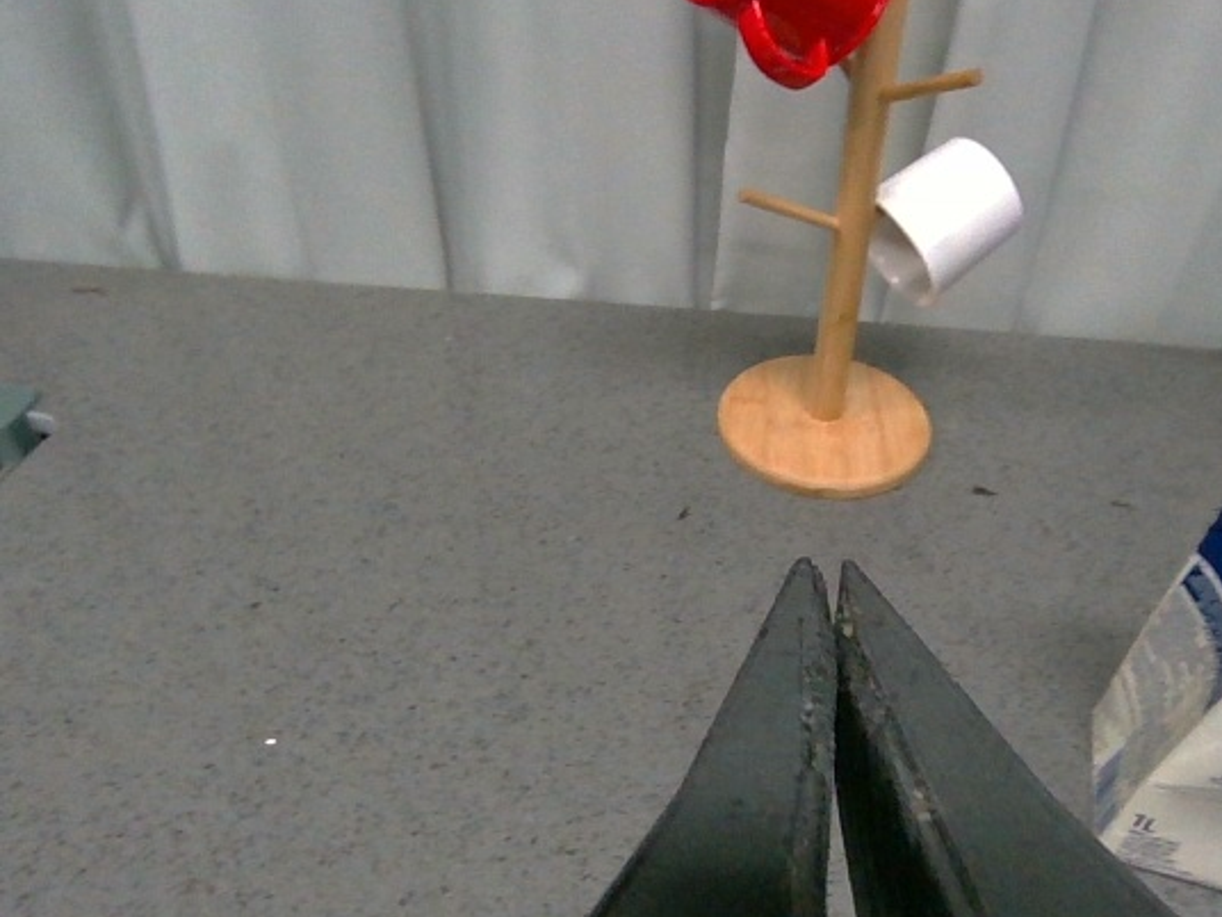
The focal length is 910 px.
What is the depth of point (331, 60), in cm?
58.2
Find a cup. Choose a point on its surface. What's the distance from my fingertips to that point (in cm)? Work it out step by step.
Where the fingertips would meet: at (820, 590), depth ≈ 10.2 cm
Cup: at (949, 206), depth ≈ 47.0 cm
Ahead = object depth - fingertip depth = 47.0 - 10.2 = 36.8 cm
Right of the fingertips ≈ 10.4 cm
Down from the fingertips ≈ -13.1 cm
Straight-line distance = √(ahead² + right² + down²) = √(36.8² + 10.4² + (-13.1)²) = 40.4 cm
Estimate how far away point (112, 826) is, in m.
0.338
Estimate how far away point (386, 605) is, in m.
0.432
